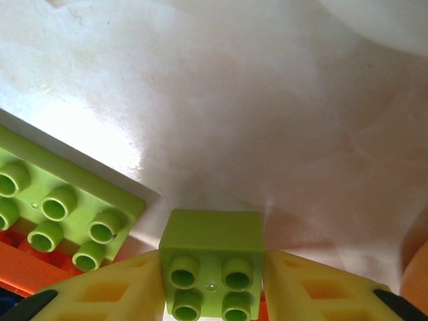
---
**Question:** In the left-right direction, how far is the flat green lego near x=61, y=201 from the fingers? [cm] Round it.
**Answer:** 5 to the left

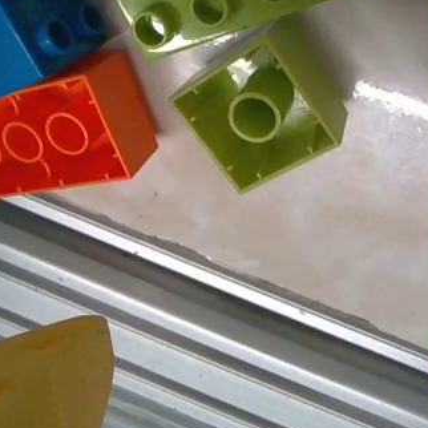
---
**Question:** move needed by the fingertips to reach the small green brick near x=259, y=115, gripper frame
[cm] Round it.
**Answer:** 0 to the left, 2 up and 5 forward

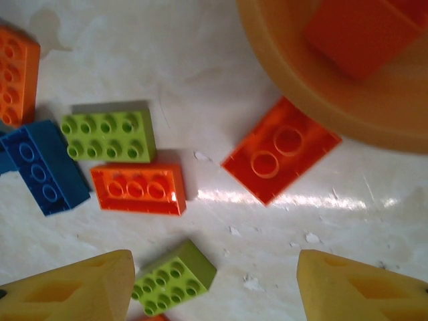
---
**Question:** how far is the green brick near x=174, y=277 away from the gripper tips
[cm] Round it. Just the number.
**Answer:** 9

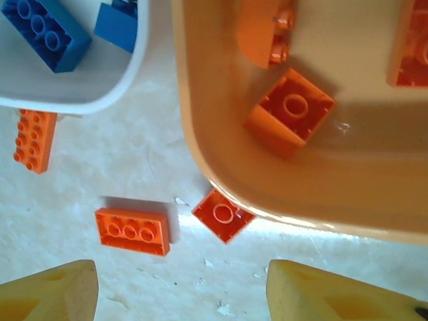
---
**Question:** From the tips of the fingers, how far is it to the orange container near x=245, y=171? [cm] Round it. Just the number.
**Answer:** 8

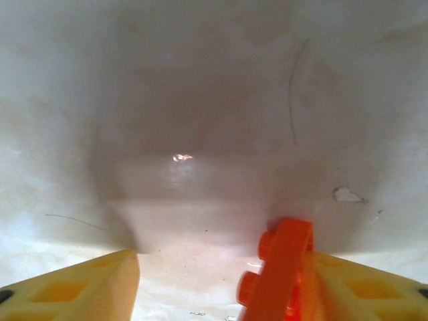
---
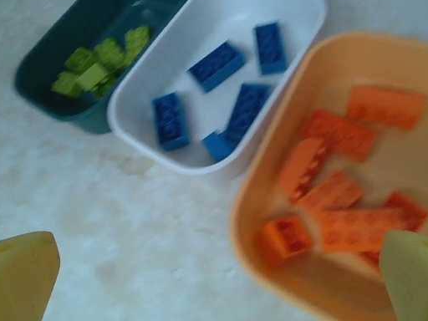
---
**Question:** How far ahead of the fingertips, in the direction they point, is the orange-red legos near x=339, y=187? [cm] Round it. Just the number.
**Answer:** 17

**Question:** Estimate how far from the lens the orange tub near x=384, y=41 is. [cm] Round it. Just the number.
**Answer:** 30

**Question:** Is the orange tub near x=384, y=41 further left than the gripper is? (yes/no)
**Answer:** No

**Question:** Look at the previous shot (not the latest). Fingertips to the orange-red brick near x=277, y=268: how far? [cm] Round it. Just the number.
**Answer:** 3

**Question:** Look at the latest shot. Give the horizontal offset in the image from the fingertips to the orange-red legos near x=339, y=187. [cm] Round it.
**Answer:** 11 to the right

